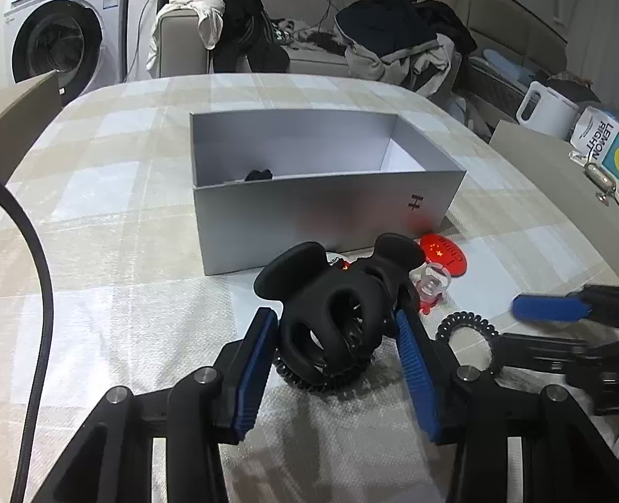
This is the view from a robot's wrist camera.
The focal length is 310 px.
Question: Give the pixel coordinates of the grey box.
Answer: x=325, y=202

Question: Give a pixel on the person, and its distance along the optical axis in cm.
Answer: I can't see the person here.

